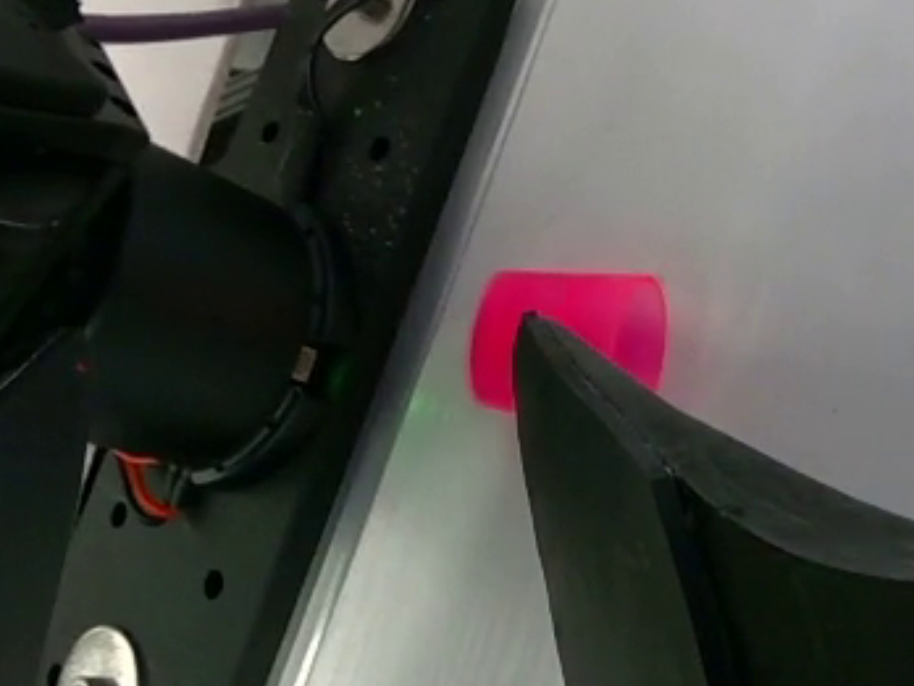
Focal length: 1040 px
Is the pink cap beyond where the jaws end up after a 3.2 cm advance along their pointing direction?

No.

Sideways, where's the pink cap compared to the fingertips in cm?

5.1 cm to the right.

